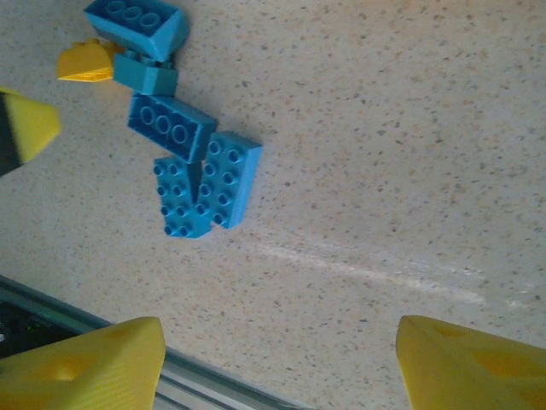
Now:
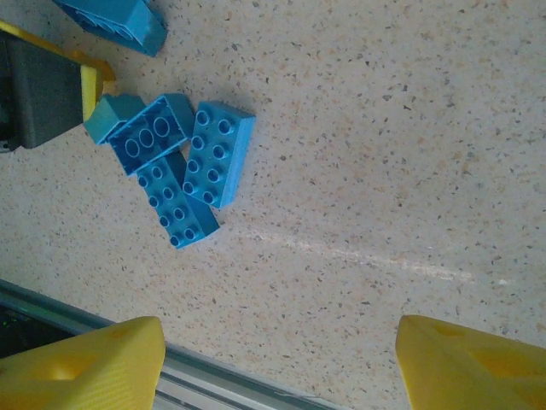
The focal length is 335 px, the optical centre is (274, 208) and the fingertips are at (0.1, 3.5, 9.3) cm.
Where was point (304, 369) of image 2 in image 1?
[305, 382]
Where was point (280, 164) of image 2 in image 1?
[285, 189]
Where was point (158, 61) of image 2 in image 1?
[176, 94]
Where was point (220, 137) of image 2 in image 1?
[230, 165]
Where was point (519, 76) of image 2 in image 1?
[500, 117]
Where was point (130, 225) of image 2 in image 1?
[147, 241]
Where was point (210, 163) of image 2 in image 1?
[220, 188]
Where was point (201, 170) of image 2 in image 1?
[212, 194]
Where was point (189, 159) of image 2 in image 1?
[202, 183]
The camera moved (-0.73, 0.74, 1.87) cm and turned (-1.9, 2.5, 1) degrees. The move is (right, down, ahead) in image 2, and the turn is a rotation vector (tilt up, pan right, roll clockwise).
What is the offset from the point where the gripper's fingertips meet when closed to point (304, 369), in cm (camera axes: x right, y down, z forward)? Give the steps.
In image 1: (305, 382)
Lens distortion: small
Without the rotation = (305, 382) rotated by (1.9, -2.5, -1) degrees = (293, 367)
Shift in x = 293 - 304 = -11 px
Pixels from centre = 293 - 274 = 19 px
Depth = (focal length · move right - pixels from centre · move ahead) / shift = (335 · (-0.73) - 19 · 1.87) / (-11) = (-244.55 - 35.53) / (-11) = -280.08 / (-11) = 25.5 cm
Right of the camera = (x - centre x) · depth / focal length = (304 - 274) · 25.5 / 335 = 2.3 cm
Down from the camera = (y - centre y) · depth / focal length = (369 - 208) · 25.5 / 335 = 12.3 cm
Offset = (right, down, depth) - fingertips = (2.3, 12.3, 25.5) - (0.1, 3.5, 9.3) = (2.2, 8.8, 16.2) cm
Between the fingers? no
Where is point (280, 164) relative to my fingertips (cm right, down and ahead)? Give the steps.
In image 1: (285, 189)
Lens distortion: small
Without the rotation = (285, 189) rotated by (1.9, -2.5, -1) degrees = (270, 178)
Shift in y = 178 - 164 = 14 px
Pixels from centre = 178 - 208 = -30 px
Depth = (focal length · move down - pixels from centre · move ahead) / shift = (335 · 0.74 - (-30) · 1.87) / 14 = (247.9 - (-56.1)) / 14 = 304 / 14 = 21.7 cm
Right of the camera = (x - centre x) · depth / focal length = (280 - 274) · 21.7 / 335 = 0.4 cm
Down from the camera = (y - centre y) · depth / focal length = (164 - 208) · 21.7 / 335 = -2.9 cm
Offset = (right, down, depth) - fingertips = (0.4, -2.9, 21.7) - (0.1, 3.5, 9.3) = (0.3, -6.4, 12.4) cm
Between the fingers? no
